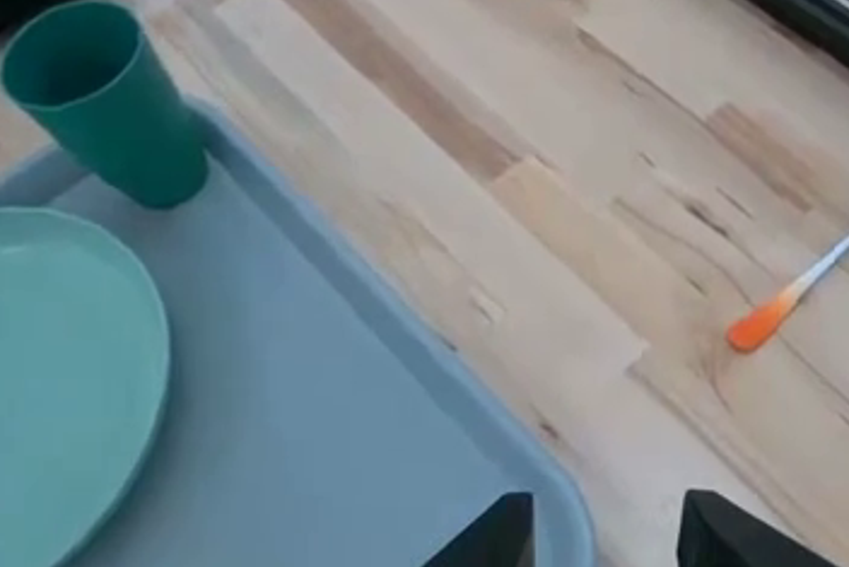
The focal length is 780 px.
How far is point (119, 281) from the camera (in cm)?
45.8
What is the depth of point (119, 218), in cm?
49.8
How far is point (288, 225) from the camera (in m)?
0.47
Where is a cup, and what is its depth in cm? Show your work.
Location: (73, 63)
Edge pixels: (70, 150), (159, 61)
Size in the image = √((159 − 70)² + (150 − 61)²) = 126 px
Physical size ≈ 7.0 cm
Depth = focal length × physical size ÷ size in the image = 780 × 7.0 ÷ 126 = 43.3 cm
